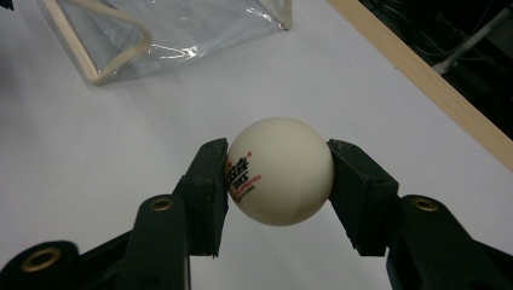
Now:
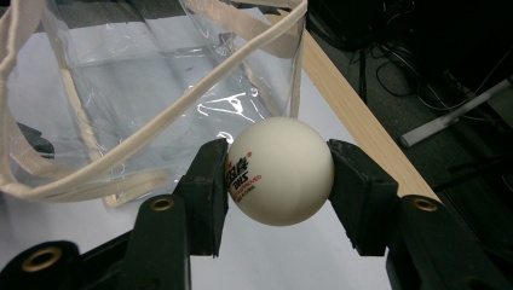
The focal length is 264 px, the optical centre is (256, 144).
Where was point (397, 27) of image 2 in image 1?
out of view
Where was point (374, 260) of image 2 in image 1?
[392, 133]
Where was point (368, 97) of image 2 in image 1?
hidden
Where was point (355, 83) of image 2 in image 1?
hidden
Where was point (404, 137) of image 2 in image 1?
hidden
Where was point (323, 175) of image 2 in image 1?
moved
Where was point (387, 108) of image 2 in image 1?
hidden
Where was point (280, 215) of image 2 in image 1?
on the gripper
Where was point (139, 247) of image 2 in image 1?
on the gripper
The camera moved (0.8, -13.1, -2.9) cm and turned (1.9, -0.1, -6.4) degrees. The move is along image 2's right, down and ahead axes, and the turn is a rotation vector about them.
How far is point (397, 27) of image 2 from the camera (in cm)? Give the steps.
In image 1: out of view, so can't triangulate
Estimated depth ≈ 163.0 cm
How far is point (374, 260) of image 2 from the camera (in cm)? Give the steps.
In image 1: (392, 133)
Lens distortion: small
Corrected for the turn = (392, 133) rotated by (-1.9, 0.1, 6.4) degrees = (392, 157)
Disparity in y = 157 − 260 = -103 px
Pixels from centre = 157 − 144 = 13 px
Depth = (focal length × move down − pixels from centre × move ahead) ÷ disparity = (264 × (-13.1) − 13 × (-2.9)) ÷ (-103) = (-3458.4 − (-37.7)) ÷ (-103) = -3420.7 ÷ (-103) = 33.2 cm
